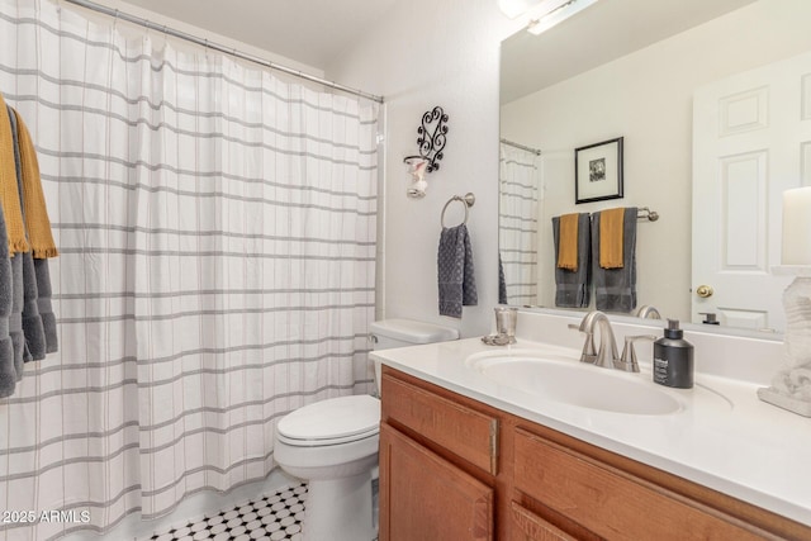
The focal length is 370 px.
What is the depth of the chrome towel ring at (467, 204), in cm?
156.5
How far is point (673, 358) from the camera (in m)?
0.83
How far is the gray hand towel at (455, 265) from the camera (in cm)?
149.7
